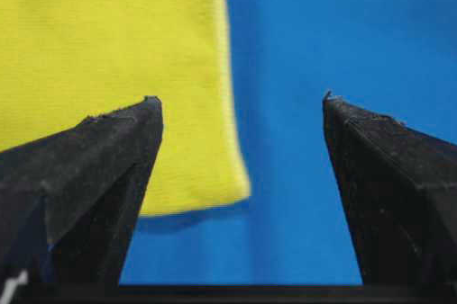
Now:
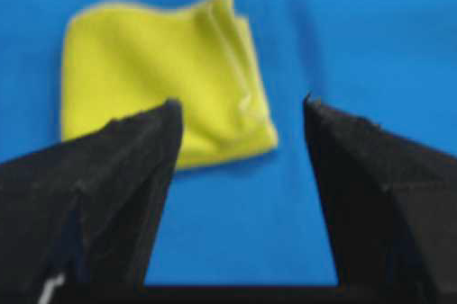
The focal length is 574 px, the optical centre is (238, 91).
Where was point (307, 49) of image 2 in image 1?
[248, 6]
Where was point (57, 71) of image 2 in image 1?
out of view
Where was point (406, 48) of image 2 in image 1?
[400, 25]
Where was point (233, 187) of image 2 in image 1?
hidden
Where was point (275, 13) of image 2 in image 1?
out of view
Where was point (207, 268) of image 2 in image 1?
out of view
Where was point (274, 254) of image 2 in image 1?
out of view
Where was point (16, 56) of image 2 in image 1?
out of view
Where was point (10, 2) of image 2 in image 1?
out of view
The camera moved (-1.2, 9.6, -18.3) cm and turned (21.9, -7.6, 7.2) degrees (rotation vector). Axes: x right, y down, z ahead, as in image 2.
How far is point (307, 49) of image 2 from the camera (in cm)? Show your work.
In image 1: (248, 6)
Lens distortion: small
With the camera's turn undone = (248, 6) rotated by (-21.9, 7.6, -7.2) degrees = (329, 223)
Shift in y = 223 - 49 = 174 px
Pixels from centre = 223 - 91 = 132 px
Depth = (focal length * move down - pixels from centre * move ahead) / shift = (574 * 9.6 - 132 * (-18.3)) / 174 = (5510.4 - (-2415.6)) / 174 = 7926 / 174 = 45.6 cm
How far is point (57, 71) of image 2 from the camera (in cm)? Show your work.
In image 1: out of view, so can't triangulate
Depth by eye ~ 44.5 cm
